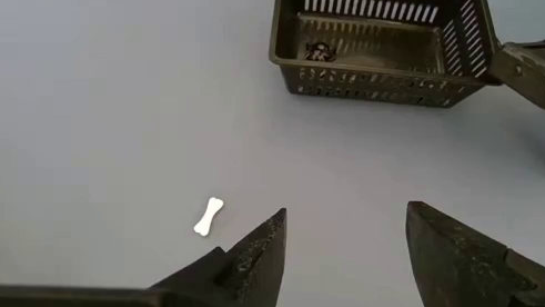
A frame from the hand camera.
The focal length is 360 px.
sensor-to-small white bone-shaped trinket at (210,217) distance ... 0.235 m
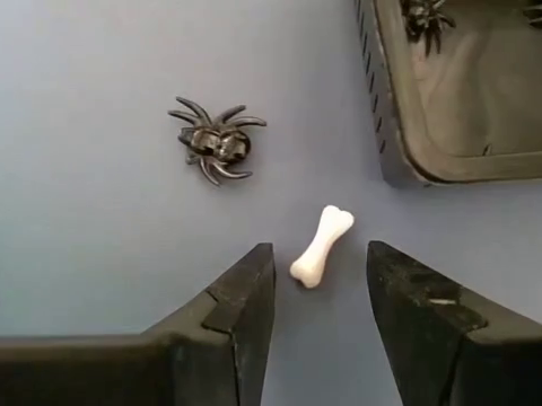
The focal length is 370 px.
sensor-to-black spider at (215,139) distance ... 0.119 m
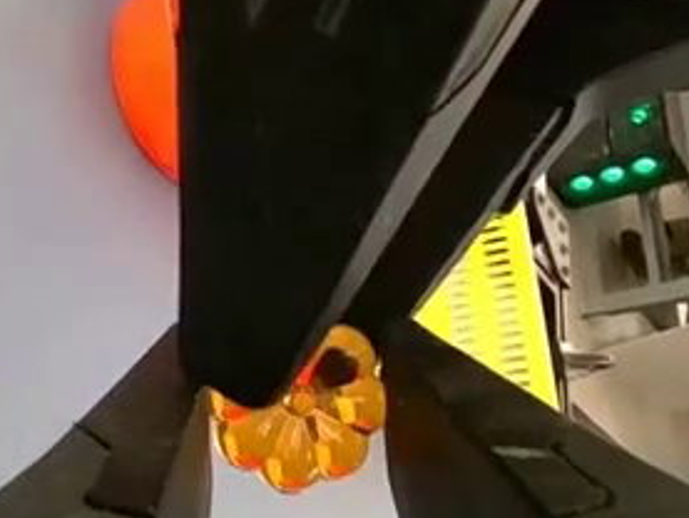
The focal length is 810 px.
sensor-to-tiny orange pumpkin trinket at (299,424) distance ... 0.099 m
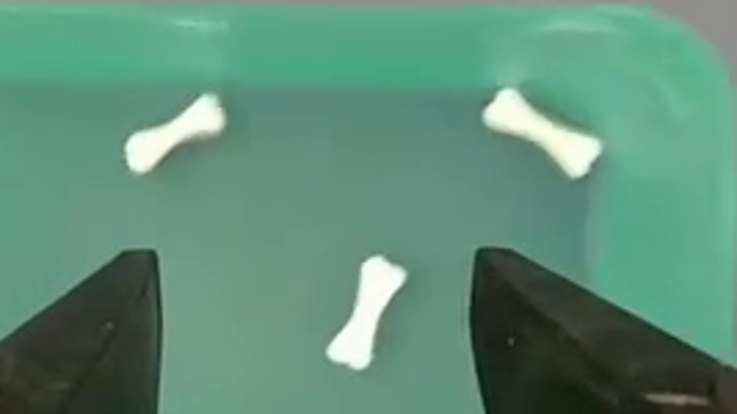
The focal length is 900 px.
sensor-to-point (263,202) distance ... 0.213 m
